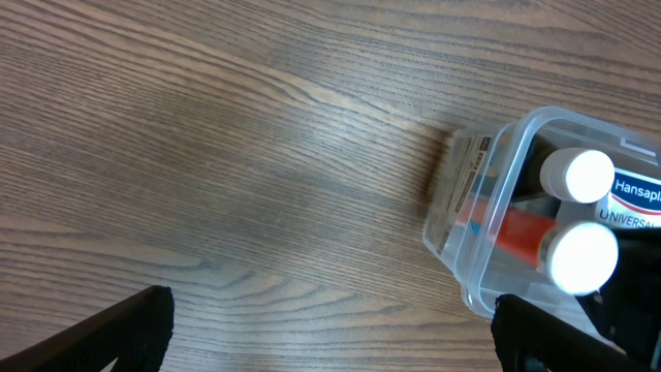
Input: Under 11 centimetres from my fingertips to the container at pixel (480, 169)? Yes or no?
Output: no
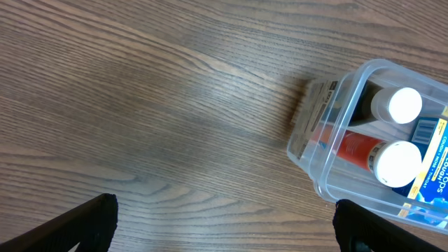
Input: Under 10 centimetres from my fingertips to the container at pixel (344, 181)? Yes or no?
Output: no
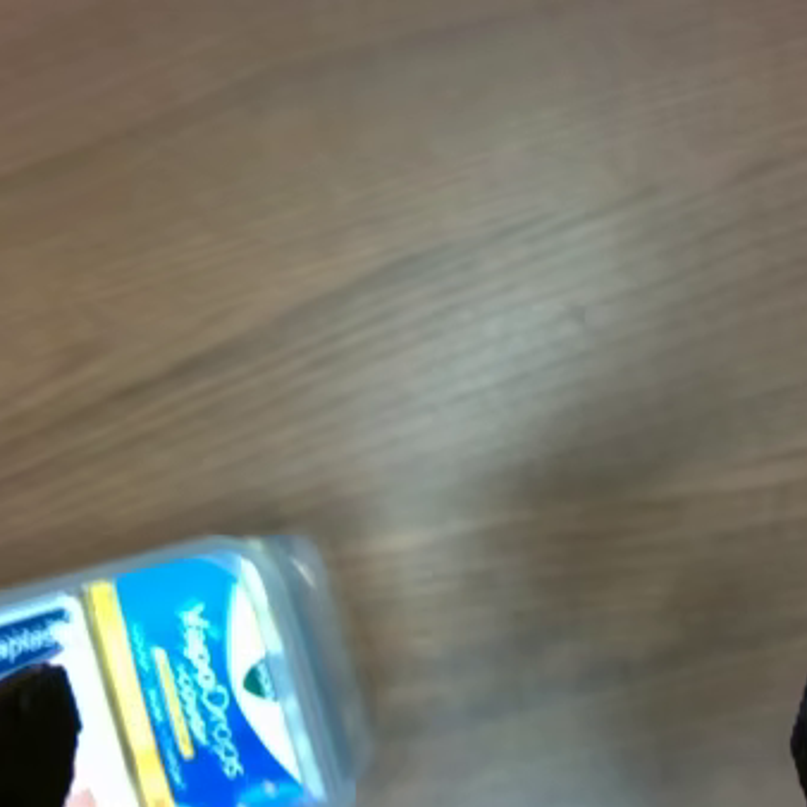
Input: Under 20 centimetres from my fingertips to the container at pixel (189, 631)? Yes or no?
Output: no
